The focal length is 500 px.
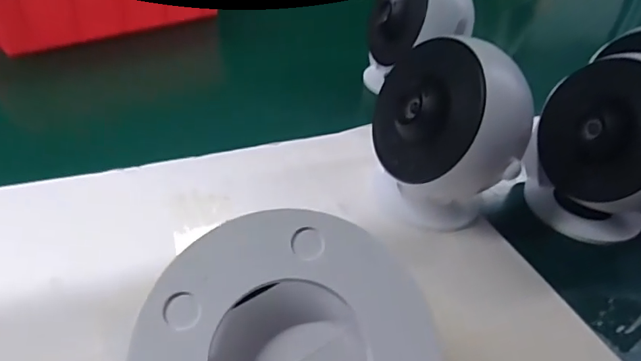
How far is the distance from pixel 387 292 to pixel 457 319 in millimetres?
200

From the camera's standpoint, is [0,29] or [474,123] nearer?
[474,123]

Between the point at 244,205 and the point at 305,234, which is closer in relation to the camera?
the point at 305,234

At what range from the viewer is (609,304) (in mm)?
338

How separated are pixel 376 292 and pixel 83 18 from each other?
21.48 inches

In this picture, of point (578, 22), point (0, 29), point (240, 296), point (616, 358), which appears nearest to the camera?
point (240, 296)

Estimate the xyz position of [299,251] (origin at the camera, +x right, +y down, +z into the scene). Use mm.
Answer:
(-7, 23, 158)

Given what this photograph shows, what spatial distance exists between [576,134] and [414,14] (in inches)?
7.79

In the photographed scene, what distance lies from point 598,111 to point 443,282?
16.4cm

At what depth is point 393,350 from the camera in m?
0.15

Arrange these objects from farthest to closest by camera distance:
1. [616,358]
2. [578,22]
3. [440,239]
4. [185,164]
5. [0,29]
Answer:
[578,22] > [0,29] > [185,164] > [440,239] > [616,358]

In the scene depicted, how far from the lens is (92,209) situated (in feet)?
1.18

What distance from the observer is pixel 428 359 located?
6.04 inches

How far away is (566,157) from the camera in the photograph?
0.37 metres

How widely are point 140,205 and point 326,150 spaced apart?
163 mm

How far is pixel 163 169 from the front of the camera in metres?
0.41

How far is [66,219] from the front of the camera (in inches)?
13.70

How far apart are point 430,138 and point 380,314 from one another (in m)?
0.20

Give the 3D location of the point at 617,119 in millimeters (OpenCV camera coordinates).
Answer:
(204, -42, 340)

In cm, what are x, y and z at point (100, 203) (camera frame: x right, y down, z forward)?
(-16.3, 1.7, 36.7)

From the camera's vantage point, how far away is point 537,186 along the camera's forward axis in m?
0.42

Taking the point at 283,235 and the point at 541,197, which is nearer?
the point at 283,235

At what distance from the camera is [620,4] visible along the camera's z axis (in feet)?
3.60
